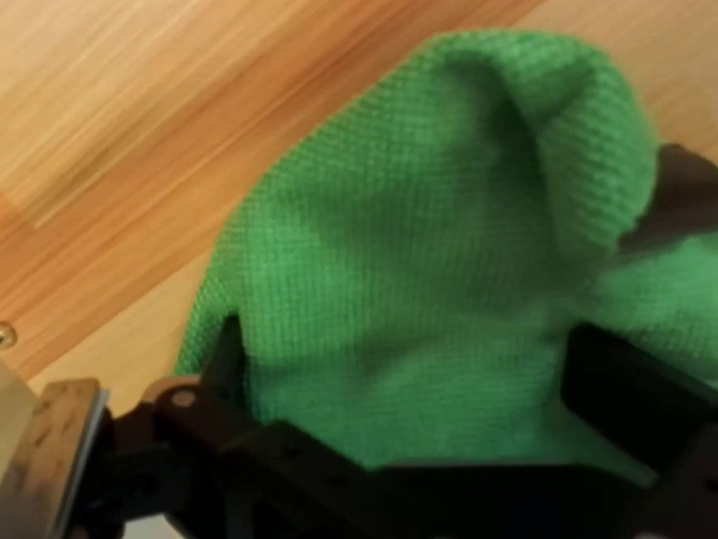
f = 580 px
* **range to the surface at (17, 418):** 27.6 cm.
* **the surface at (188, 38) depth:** 13.0 cm.
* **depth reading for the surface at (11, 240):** 14.9 cm.
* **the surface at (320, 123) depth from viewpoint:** 13.5 cm.
